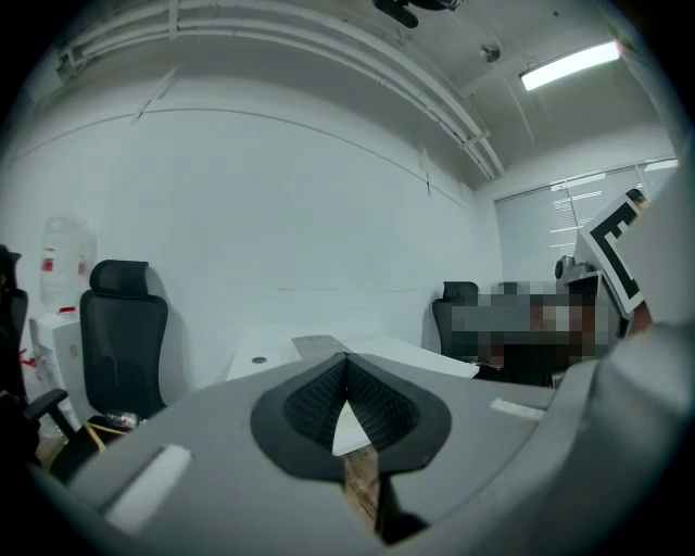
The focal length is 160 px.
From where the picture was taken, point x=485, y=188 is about 2.17 m away.
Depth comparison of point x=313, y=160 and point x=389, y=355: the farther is point x=313, y=160.
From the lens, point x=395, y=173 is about 1.30 m away.
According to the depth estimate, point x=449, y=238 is 1.63 m from the camera.
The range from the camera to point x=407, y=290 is 1.23 m.
